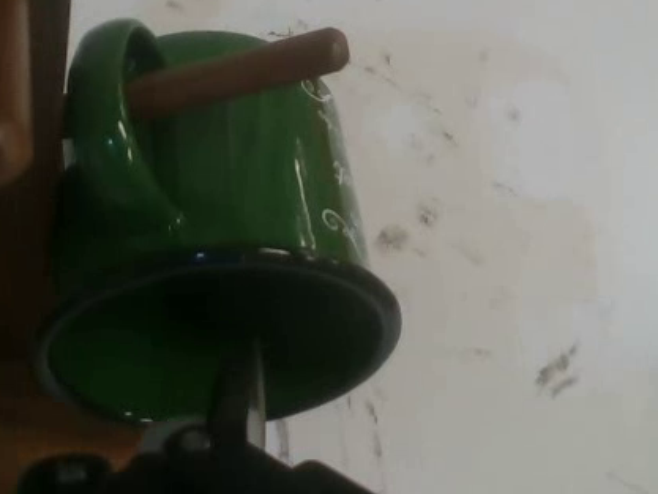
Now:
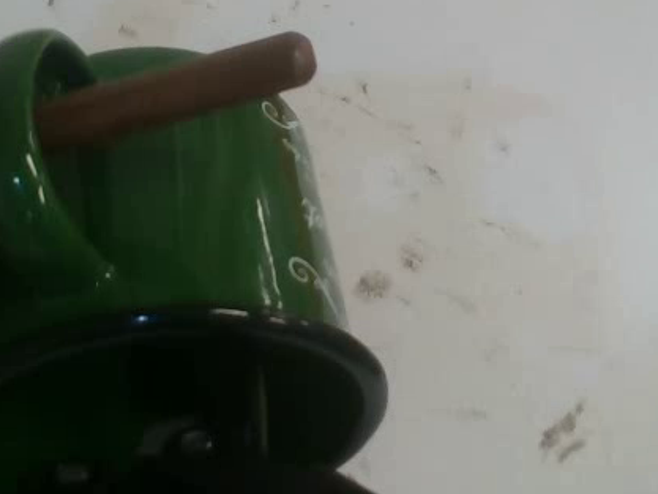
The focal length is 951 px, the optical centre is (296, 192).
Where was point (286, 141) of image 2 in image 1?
[320, 112]
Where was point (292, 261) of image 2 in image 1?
[325, 212]
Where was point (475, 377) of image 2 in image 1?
[481, 321]
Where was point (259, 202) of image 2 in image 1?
[297, 164]
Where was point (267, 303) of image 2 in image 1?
[303, 245]
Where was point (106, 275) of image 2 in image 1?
[177, 220]
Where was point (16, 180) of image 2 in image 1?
[110, 142]
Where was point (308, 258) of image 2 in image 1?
[338, 210]
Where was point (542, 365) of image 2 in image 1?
[541, 312]
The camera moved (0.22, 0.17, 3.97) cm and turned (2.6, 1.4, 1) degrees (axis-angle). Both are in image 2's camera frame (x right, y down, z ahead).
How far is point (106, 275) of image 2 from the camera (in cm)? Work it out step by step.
Match in image 1: (177, 220)
Lens distortion: small
Without the rotation = (177, 220) rotated by (-2.6, -1.4, -1) degrees = (154, 266)
Disparity in x = 154 − 106 = 48 px
Pixels from centre = 154 − 296 = -142 px
Depth = (focal length × move right − pixels from centre × move ahead) / disparity = (951 × 0.22 − (-142) × 3.97) / 48 = (209.22 − (-563.74)) / 48 = 772.96 / 48 = 16.1 cm
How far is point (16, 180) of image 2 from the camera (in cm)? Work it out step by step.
Match in image 1: (110, 142)
Lens distortion: small
Without the rotation = (110, 142) rotated by (-2.6, -1.4, -1) degrees = (86, 189)
Disparity in x = 86 − 16 = 70 px
Pixels from centre = 86 − 296 = -210 px
Depth = (focal length × move right − pixels from centre × move ahead) / disparity = (951 × 0.22 − (-210) × 3.97) / 70 = (209.22 − (-833.7)) / 70 = 1042.92 / 70 = 14.9 cm
